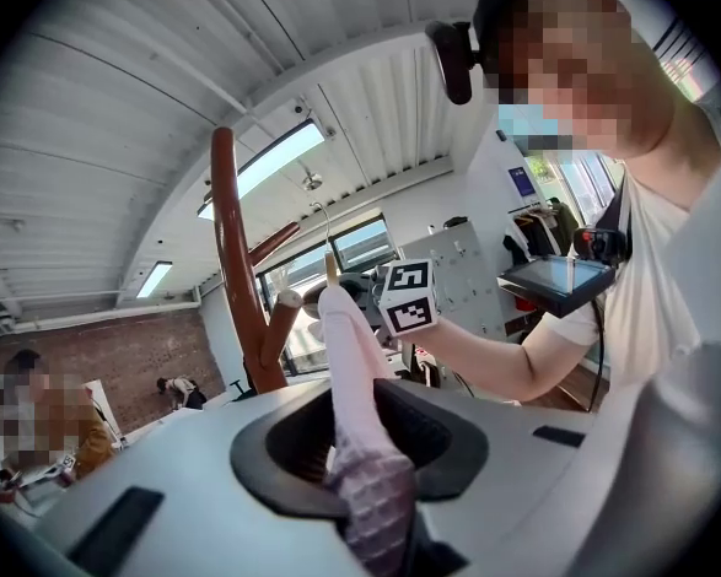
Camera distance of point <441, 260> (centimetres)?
204 cm

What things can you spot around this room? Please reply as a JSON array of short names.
["brown wooden stand with branches", "clothes hanger", "pale pink textured garment", "white cube with black-and-white markers", "people", "small screen", "lockers", "ceiling lights", "windows", "brick wall", "hanging clothes"]

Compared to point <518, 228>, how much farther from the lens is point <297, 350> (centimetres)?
155 cm

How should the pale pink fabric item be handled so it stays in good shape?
Hold the hanger by its hook and keep the fabric from snagging or slipping off as you move it.

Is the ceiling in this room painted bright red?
No, it's whitish.

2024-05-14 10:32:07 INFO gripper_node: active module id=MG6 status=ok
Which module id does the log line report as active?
MG6

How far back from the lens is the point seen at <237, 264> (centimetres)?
15 cm

